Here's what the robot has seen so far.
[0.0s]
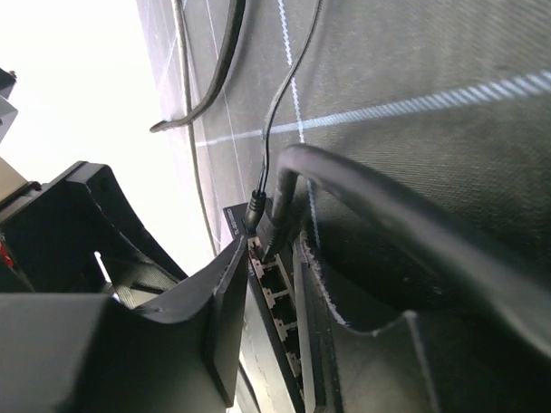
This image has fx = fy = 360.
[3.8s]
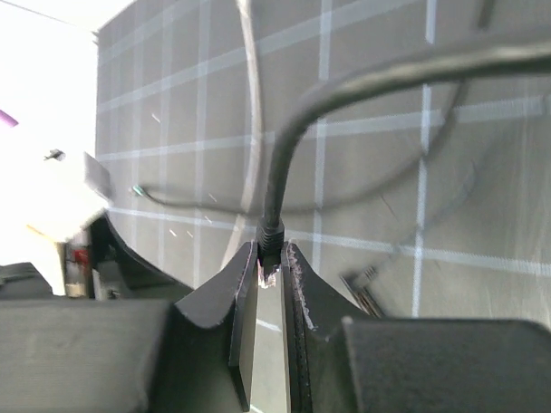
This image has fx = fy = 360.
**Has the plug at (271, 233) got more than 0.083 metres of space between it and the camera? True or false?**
true

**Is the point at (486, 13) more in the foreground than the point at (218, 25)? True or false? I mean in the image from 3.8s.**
true

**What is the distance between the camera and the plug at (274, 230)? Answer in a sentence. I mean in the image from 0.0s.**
The plug at (274, 230) has a depth from the camera of 0.143 metres.

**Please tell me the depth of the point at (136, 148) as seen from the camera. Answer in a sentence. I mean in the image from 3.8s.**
The point at (136, 148) has a depth from the camera of 0.651 metres.

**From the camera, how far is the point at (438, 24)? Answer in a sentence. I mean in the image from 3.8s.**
The depth of the point at (438, 24) is 0.279 metres.

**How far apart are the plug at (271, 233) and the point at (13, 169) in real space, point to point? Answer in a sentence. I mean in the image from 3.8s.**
The direct distance between the plug at (271, 233) and the point at (13, 169) works out to 0.141 metres.

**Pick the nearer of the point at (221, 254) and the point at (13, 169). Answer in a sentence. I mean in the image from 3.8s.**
From the camera's viewpoint, the closer of the point at (221, 254) and the point at (13, 169) is the point at (13, 169).

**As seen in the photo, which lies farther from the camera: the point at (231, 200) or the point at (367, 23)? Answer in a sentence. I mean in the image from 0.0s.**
Of the two, the point at (231, 200) and the point at (367, 23), the farther is the point at (231, 200).

